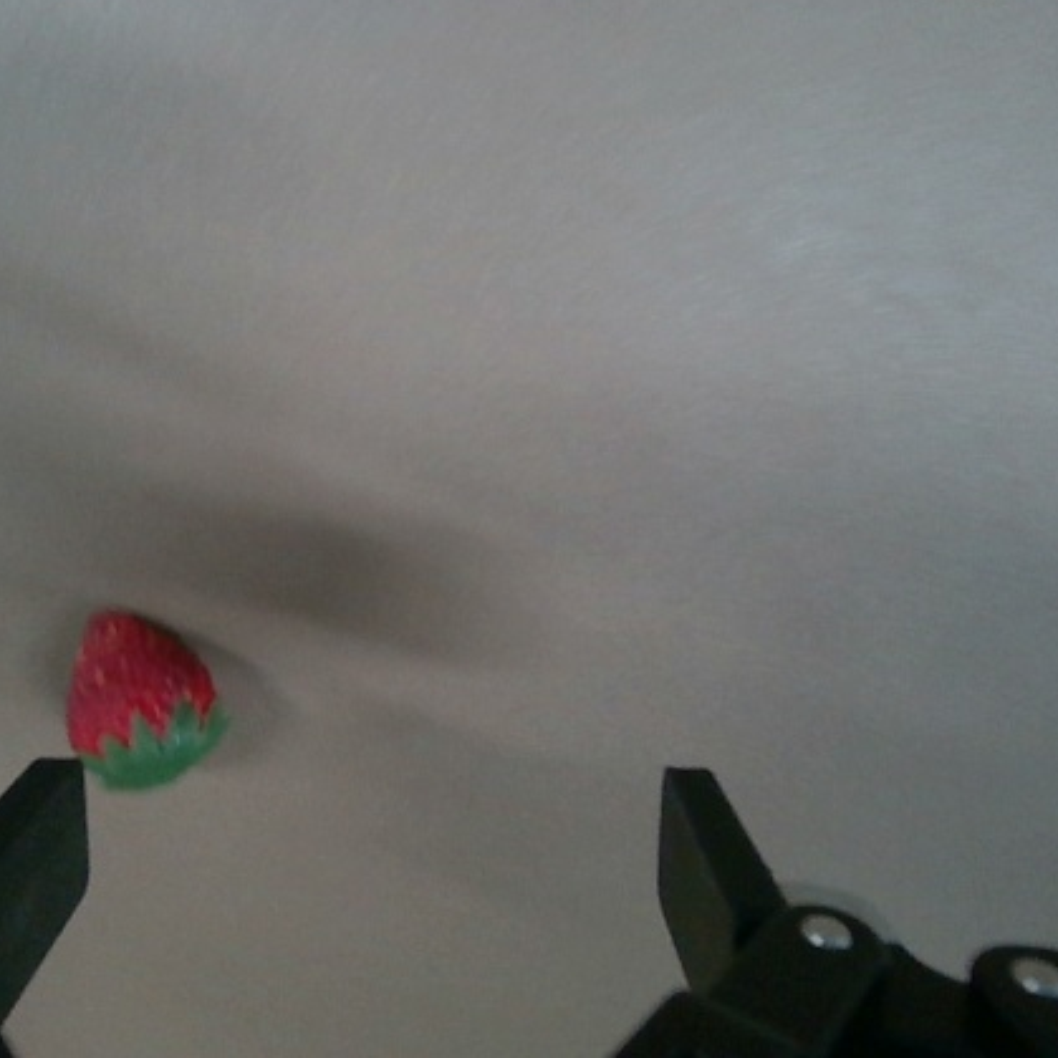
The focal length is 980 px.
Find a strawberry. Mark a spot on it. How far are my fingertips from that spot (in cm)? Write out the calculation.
Where the fingertips would meet: pixel (375, 832), depth ~ 16.4 cm
Strawberry: pixel (145, 718), depth ~ 19.2 cm
Ahead = object depth - fingertip depth = 19.2 - 16.4 = 2.8 cm
Right of the fingertips ~ -4.7 cm
Down from the fingertips ~ -1.2 cm
Straight-line distance = sqrt(ahead**2 + right**2 + down**2) = sqrt(2.8**2 + (-4.7)**2 + (-1.2)**2) = 5.6 cm
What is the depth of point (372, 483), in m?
0.207
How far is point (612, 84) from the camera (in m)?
0.188
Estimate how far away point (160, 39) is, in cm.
18.3
